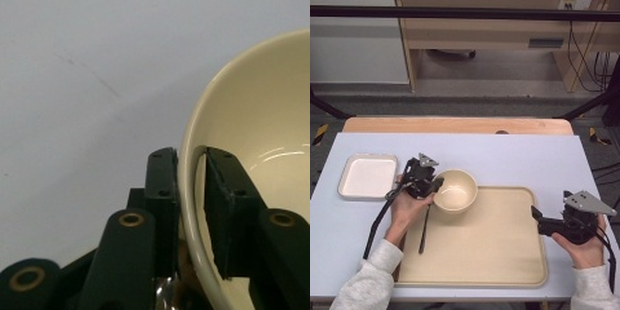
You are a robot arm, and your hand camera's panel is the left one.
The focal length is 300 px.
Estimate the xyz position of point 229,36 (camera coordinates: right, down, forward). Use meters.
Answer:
(0.051, -0.081, 0.201)

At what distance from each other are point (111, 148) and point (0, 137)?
0.206 feet

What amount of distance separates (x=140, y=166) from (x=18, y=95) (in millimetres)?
89

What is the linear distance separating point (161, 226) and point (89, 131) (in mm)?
105

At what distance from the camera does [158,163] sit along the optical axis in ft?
0.300

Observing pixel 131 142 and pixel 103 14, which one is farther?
pixel 103 14

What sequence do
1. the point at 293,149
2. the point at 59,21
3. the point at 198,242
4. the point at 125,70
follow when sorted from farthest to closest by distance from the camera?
the point at 59,21 > the point at 125,70 > the point at 293,149 > the point at 198,242

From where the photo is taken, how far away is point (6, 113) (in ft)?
0.571

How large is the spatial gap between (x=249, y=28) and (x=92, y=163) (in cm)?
14.3

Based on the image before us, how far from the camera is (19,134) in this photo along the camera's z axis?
16.7 centimetres

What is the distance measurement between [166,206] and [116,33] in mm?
164

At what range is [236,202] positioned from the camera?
0.227ft

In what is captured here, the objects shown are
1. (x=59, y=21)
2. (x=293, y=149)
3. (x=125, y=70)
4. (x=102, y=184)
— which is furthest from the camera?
(x=59, y=21)

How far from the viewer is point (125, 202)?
0.147m

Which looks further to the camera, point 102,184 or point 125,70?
point 125,70

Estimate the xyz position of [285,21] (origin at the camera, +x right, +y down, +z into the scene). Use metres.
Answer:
(0.092, -0.094, 0.208)

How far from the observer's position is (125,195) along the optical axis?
0.487 ft

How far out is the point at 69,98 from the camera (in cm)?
17.8

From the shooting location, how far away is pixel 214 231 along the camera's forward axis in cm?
8.0

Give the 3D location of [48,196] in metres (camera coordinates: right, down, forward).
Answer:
(-0.053, 0.021, 0.149)

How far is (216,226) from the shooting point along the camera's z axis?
7.9 centimetres

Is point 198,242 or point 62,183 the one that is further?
point 62,183

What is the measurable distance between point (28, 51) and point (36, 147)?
2.97 inches
